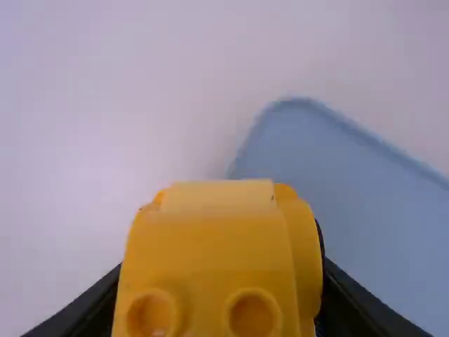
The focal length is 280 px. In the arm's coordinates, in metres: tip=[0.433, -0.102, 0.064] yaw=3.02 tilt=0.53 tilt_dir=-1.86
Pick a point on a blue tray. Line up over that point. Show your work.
Blue tray: pixel (365, 204)
Where the gripper would land: (227, 272)
Error right in the image: about 0.113 m
Error up in the image: about 0.017 m
Image right, in the arm's axes = (cos(yaw), sin(yaw)) = (cos(3.02), sin(3.02)) = (-0.993, 0.121)
Image up, in the arm's axes = (-sin(yaw), cos(yaw)) = (-0.121, -0.993)
Move = error right * image right + error up * image up = 0.113 * (-0.993, 0.121) + 0.017 * (-0.121, -0.993) = (-0.114, -0.003) m
New position = tip + move = (0.433, -0.102) + (-0.114, -0.003) = (0.319, -0.105) m
Length of the move = sqrt((-0.114)^2 + (-0.003)^2) = 0.114 m
Lined up to begin with (within 0.02 m)? 0.114 >= 0.02, so no
